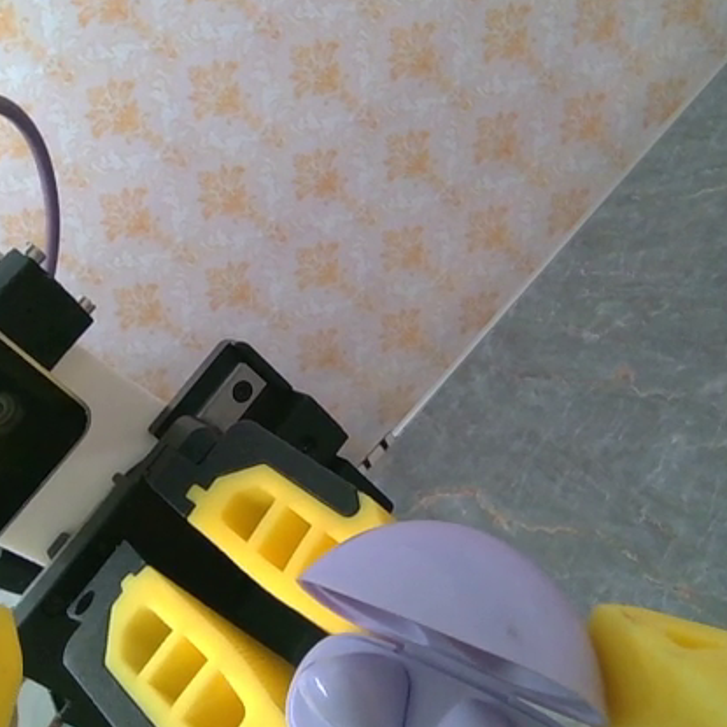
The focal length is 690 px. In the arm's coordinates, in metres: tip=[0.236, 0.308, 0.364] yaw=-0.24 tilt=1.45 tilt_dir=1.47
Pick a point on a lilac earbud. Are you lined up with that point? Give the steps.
Lilac earbud: pixel (356, 691)
Going straight down, the gripper lands at: (354, 663)
Gap right in the picture ≈ -0.001 m
Gap up in the picture ≈ -0.002 m
Picture right, in the arm's axes = (cos(yaw), sin(yaw)) = (cos(-0.24), sin(-0.24)) = (0.971, -0.238)
Picture up, in the arm's axes = (-sin(yaw), cos(yaw)) = (0.238, 0.971)
Move = gap right × picture right + gap up × picture up = -0.001 × (0.971, -0.238) + (-0.002) × (0.238, 0.971) = (-0.001, -0.002) m
Goal = tip + move = (0.236, 0.308) + (-0.001, -0.002) = (0.235, 0.306) m
Distance to move = √((-0.001)² + (-0.002)²) = 0.002 m
Lined up (within 0.02 m)? 0.002 < 0.02, so yes
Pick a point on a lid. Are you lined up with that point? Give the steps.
Lid: pixel (438, 585)
Going straight down, the gripper lands at: (354, 663)
Gap right in the picture ≈ 0.017 m
Gap up in the picture ≈ 0.004 m
Picture right, in the arm's axes = (cos(yaw), sin(yaw)) = (cos(-0.24), sin(-0.24)) = (0.971, -0.238)
Picture up, in the arm's axes = (-sin(yaw), cos(yaw)) = (0.238, 0.971)
Move = gap right × picture right + gap up × picture up = 0.017 × (0.971, -0.238) + 0.004 × (0.238, 0.971) = (0.017, 0.000) m
Goal = tip + move = (0.236, 0.308) + (0.017, 0.000) = (0.253, 0.308) m
Distance to move = √(0.017² + 0.000²) = 0.017 m
Lined up (within 0.02 m)? 0.017 < 0.02, so yes
